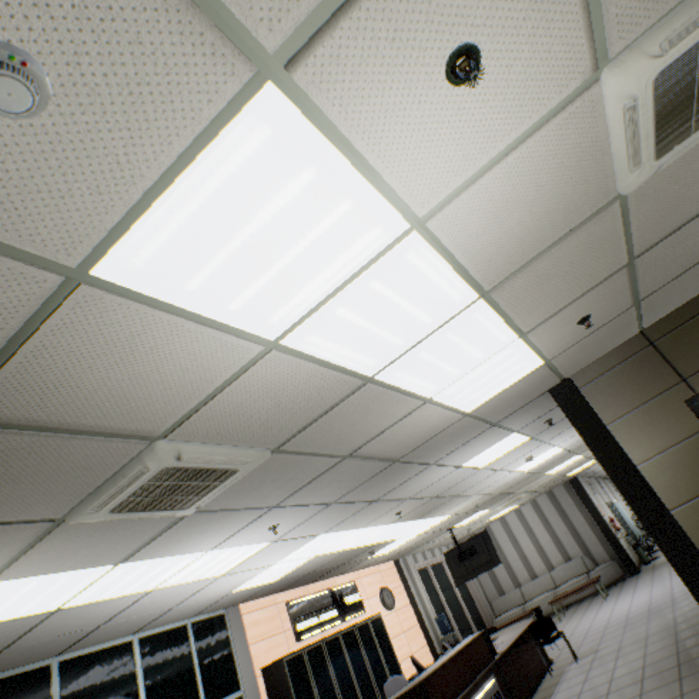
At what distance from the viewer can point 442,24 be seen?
4.71ft

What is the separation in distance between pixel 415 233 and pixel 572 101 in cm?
88

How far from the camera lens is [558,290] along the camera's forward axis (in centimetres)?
331

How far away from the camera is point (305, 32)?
4.37 ft

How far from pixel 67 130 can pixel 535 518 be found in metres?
17.6

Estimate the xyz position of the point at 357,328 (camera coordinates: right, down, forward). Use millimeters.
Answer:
(55, -125, 2697)

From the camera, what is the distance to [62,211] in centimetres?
151

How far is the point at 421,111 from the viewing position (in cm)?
167

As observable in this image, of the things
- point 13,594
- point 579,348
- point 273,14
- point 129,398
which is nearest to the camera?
point 273,14

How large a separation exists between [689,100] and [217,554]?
5.77m

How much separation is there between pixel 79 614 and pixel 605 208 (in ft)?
20.4

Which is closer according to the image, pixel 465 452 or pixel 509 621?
pixel 465 452

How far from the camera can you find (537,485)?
13.1 metres

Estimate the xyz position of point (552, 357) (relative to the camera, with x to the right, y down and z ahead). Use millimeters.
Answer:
(2087, 78, 4523)

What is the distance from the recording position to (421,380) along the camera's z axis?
12.0 feet

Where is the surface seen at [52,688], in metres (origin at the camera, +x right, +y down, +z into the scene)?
(-3.63, 4.16, 6.03)

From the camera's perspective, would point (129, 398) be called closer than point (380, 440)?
Yes

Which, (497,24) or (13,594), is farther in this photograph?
(13,594)

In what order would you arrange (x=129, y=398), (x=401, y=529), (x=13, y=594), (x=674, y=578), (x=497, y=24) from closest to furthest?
(x=497, y=24)
(x=129, y=398)
(x=13, y=594)
(x=401, y=529)
(x=674, y=578)

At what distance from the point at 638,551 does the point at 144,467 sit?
17158mm

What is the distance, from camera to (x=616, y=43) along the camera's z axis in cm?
172

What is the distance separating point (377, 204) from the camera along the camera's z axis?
1.96 metres

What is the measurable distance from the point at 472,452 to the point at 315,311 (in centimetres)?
476
